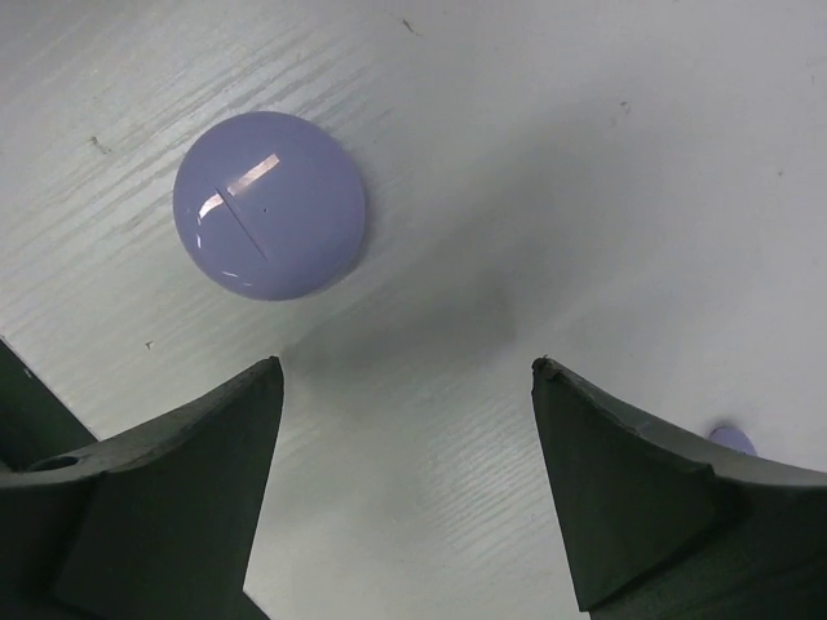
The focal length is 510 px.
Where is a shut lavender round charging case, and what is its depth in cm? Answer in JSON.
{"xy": [269, 206], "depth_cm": 12.8}
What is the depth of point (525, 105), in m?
0.145
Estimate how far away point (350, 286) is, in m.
0.153
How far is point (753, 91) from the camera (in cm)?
15.2
